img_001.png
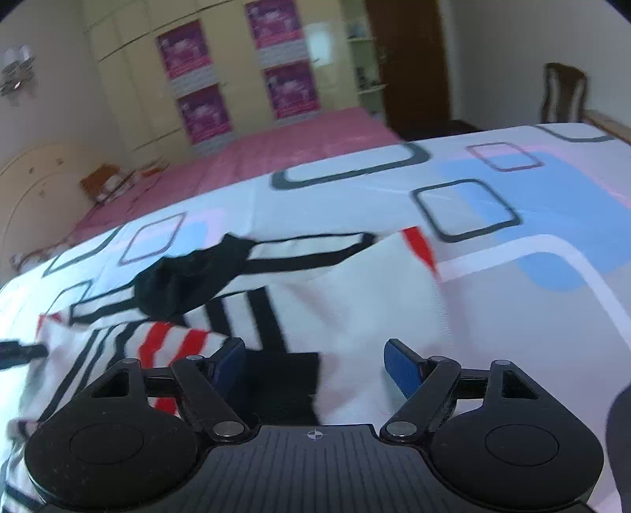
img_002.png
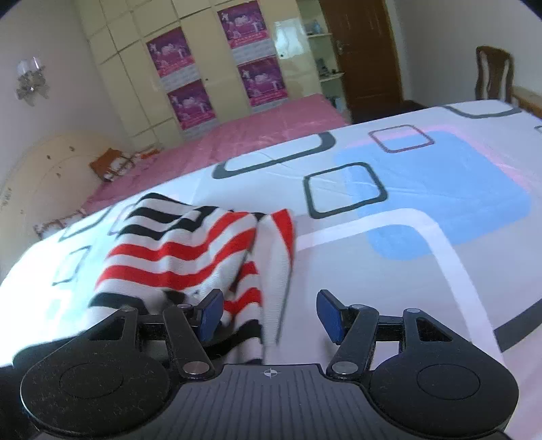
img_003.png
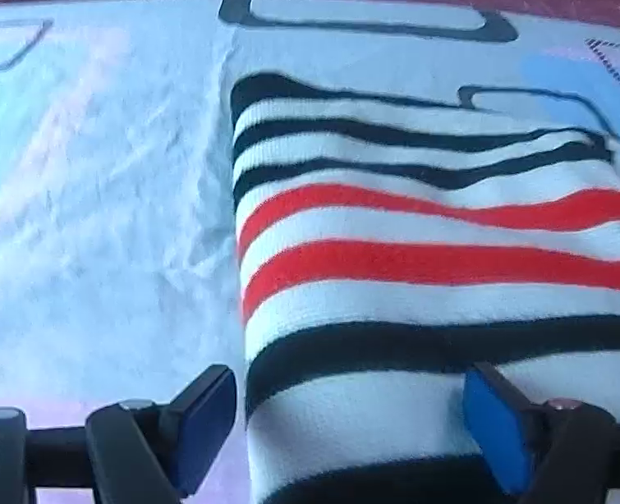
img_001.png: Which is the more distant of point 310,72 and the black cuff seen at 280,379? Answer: point 310,72
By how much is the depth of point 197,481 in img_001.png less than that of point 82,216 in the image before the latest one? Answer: 122.7 cm
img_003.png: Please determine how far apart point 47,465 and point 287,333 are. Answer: 8.6 cm
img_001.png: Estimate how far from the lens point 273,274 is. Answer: 26.3 cm
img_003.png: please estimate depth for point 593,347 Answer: 16.1 cm
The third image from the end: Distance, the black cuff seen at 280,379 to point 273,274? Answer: 11.1 cm
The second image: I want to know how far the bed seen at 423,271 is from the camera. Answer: 20.1 cm
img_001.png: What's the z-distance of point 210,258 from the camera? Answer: 29.8 cm
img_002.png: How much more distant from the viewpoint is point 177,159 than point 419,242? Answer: 140.1 cm
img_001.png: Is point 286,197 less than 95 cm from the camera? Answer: yes
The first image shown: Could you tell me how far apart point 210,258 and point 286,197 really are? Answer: 13.9 cm
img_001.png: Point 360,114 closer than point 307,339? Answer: no
